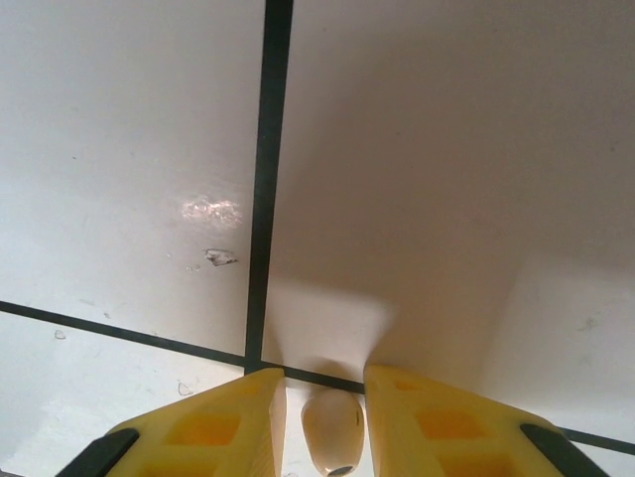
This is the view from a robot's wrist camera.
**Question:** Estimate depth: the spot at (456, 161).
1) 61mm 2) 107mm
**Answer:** 1

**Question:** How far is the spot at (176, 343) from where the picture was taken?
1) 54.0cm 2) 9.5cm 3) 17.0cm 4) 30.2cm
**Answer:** 2

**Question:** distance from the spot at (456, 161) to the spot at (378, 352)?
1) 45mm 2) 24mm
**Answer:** 1

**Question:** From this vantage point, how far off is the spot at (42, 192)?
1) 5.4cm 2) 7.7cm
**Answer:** 2

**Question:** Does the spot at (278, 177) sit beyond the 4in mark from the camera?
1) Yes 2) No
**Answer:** 2

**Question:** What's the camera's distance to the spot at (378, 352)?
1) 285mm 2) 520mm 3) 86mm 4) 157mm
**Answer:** 3

